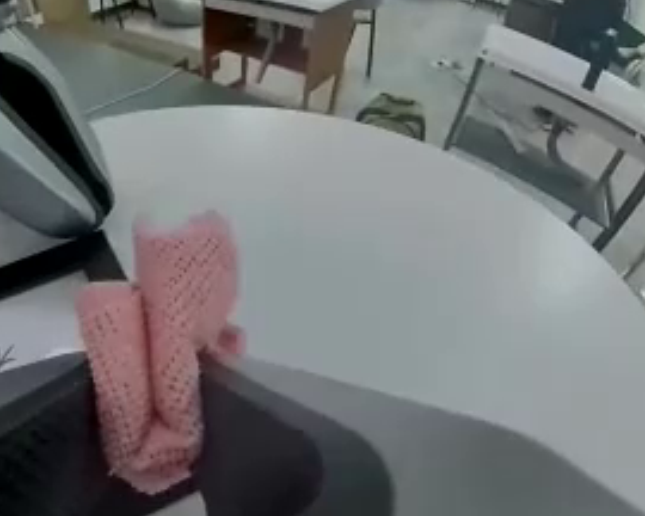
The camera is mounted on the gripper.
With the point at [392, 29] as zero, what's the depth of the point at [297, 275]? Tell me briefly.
Just about -3.306m.
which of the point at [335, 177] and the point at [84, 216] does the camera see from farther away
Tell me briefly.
The point at [335, 177], I'd say.
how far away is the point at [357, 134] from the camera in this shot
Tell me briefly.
Close to 0.274m.
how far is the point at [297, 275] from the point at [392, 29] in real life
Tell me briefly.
Somewhere around 4.090m.
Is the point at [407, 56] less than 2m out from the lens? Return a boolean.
false
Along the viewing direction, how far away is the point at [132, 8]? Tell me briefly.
2.838m.
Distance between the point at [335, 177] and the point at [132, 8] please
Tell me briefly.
Roughly 4.075m.
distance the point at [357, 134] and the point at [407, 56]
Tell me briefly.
About 3.376m.
